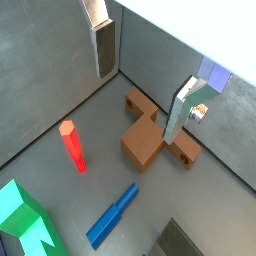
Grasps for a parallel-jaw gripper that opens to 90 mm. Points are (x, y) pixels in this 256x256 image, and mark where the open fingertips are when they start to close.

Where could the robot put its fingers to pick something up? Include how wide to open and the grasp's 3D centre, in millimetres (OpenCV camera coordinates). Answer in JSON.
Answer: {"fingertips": [[59, 151], [84, 135]], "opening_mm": 43, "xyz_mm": [-84, 17, 250]}

